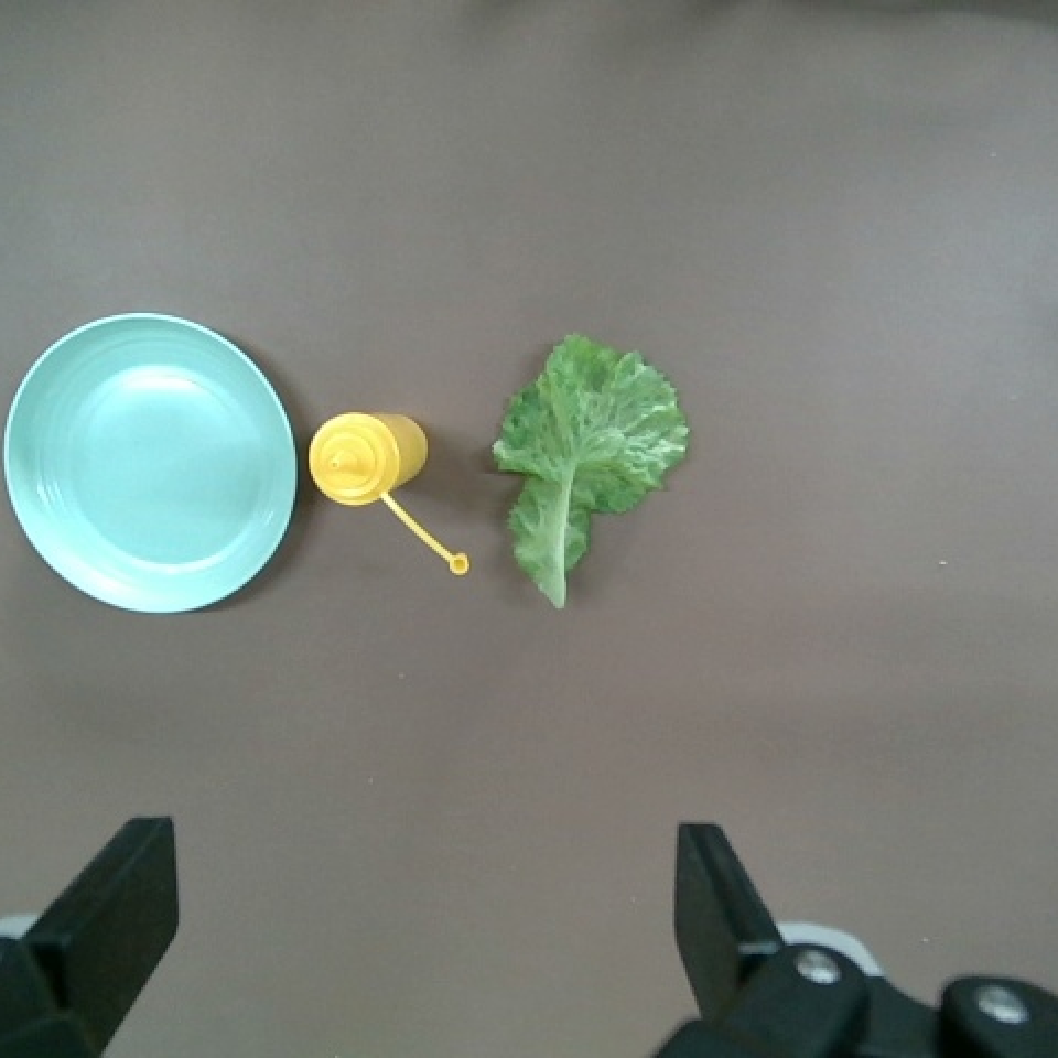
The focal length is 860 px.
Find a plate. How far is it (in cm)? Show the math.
Location: (148, 441)
Edge pixels: (150, 314), (150, 611)
Size in pixels = 611 - 314 = 297 px
Real size ≈ 19.9 cm
Distance from the camera = focal length * real size / size in pixels = 860 * 19.9 / 297 = 57.6 cm
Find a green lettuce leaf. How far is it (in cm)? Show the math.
Location: (596, 430)
Edge pixels: (512, 532), (648, 367)
Size in pixels = sqrt((648 - 512)^2 + (532 - 367)^2) = 214 px
Real size ≈ 14.0 cm
Distance from the camera = focal length * real size / size in pixels = 860 * 14.0 / 214 = 56.3 cm
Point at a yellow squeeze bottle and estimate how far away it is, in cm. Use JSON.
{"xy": [364, 452], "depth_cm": 43.2}
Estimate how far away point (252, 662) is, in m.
0.608
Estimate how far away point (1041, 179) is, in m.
0.537
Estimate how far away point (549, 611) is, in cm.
59.4
